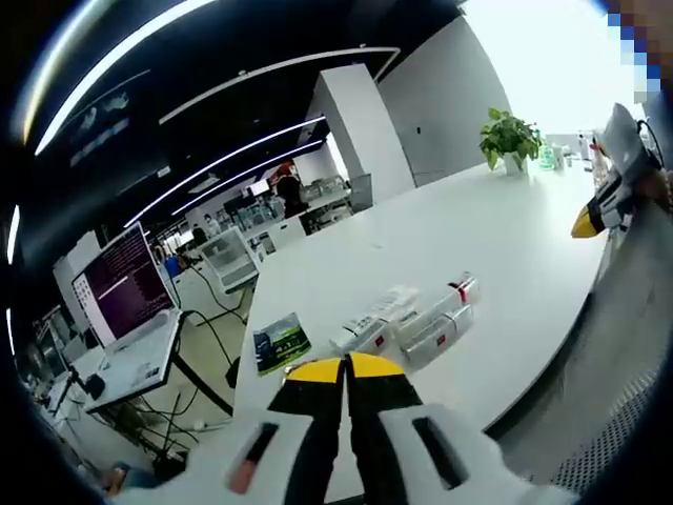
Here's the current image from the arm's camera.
Q: What distance separates the spot at pixel (x=498, y=132) from the camera? Give it in mm. Return JSON.
A: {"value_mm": 772}
Q: What distance separates the spot at pixel (x=380, y=197) from the camera? Give it in mm. Return JSON.
A: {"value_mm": 3072}
Q: What distance separates the spot at pixel (x=510, y=253) from the camera? Give it in mm. Return JSON.
A: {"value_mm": 377}
Q: What distance separates the spot at pixel (x=435, y=189) from the camera? Give it in mm. Return JSON.
A: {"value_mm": 1133}
Q: What distance separates the spot at pixel (x=501, y=281) from the camera? Give it in mm. Return JSON.
A: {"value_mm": 325}
Q: What distance separates the spot at pixel (x=312, y=356) from the camera? Give it in mm. Return JSON.
A: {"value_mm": 359}
